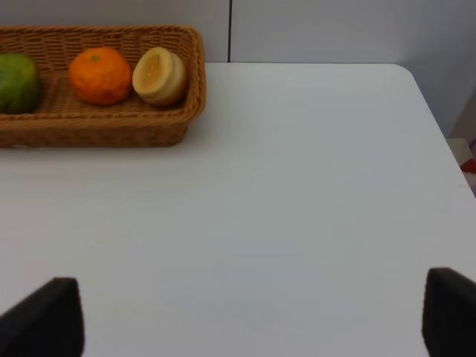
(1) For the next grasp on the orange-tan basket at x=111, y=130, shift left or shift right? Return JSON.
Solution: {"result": "left"}
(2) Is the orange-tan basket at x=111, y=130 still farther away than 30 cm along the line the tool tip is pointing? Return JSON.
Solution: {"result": true}
